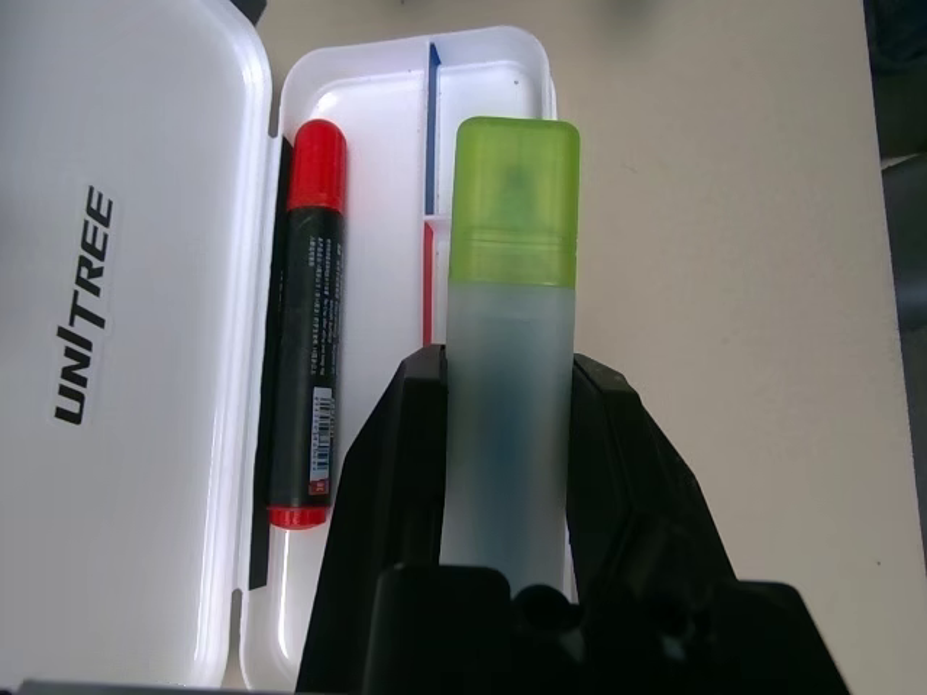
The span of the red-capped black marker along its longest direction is 124 millimeters.
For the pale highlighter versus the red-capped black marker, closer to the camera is the pale highlighter.
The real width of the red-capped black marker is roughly 16 millimeters.
